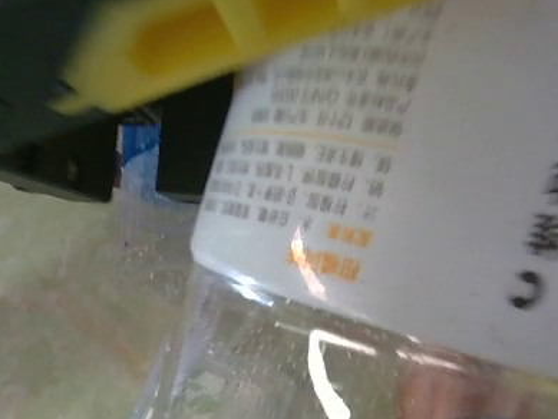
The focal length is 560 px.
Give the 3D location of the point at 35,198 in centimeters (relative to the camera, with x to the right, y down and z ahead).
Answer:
(-18.2, -0.8, 41.0)

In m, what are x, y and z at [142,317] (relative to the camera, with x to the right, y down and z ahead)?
(-0.083, 0.066, 0.334)

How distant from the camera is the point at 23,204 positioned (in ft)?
1.342

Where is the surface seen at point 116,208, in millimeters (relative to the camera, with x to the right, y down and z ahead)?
(-112, 0, 383)

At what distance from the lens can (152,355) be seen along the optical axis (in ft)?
1.046

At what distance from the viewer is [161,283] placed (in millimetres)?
343

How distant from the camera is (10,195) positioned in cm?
41.7

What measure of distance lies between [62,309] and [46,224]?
72mm

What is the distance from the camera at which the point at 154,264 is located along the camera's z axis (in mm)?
351

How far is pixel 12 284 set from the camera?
37.4 cm

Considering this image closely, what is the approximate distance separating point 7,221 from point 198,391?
0.818 ft

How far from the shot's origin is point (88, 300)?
0.350 m

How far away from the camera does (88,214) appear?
388 millimetres

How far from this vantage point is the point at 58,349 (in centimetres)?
33.8
